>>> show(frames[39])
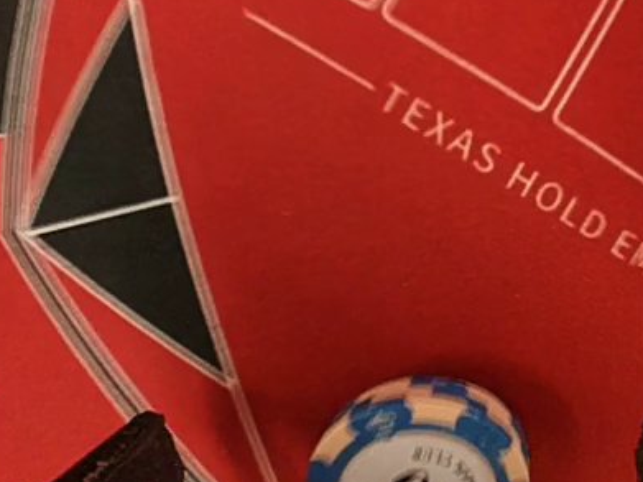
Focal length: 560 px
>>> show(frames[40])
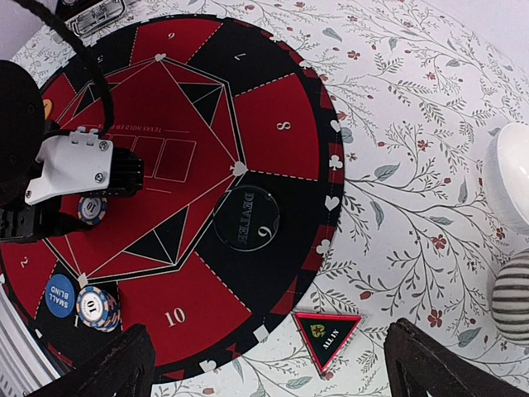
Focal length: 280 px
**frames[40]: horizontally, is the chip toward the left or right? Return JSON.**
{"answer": "left"}

